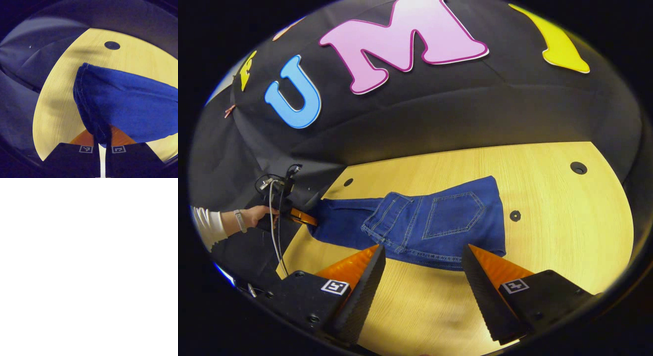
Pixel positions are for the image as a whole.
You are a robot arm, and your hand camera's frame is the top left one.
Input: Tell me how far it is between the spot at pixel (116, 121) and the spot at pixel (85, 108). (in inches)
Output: Estimated: 3.2 inches.
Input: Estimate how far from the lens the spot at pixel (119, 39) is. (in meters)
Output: Depth: 0.233 meters.
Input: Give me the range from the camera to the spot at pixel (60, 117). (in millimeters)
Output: 182 millimeters.
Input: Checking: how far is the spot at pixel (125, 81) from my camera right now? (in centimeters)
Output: The depth is 18.8 centimeters.
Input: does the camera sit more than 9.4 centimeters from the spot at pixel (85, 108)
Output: yep
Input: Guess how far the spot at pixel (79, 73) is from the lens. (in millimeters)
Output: 204 millimeters or so.
